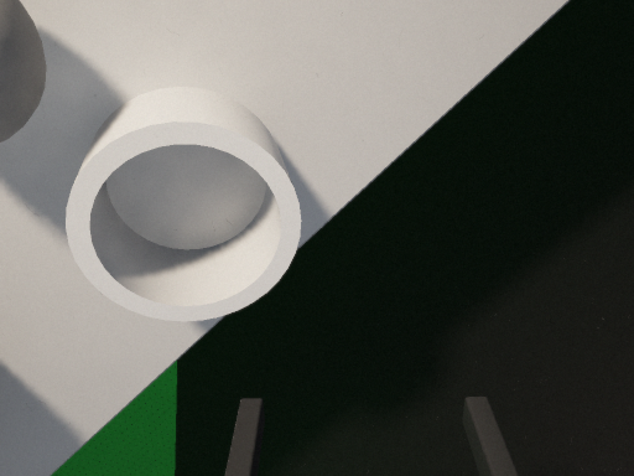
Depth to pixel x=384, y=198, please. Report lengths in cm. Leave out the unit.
86.0

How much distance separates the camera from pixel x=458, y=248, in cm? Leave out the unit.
67.9

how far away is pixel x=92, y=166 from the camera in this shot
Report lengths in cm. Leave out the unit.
19.4

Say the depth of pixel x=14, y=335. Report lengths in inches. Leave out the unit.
11.0

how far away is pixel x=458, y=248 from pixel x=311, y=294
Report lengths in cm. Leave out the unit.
26.5

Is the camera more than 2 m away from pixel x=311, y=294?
no

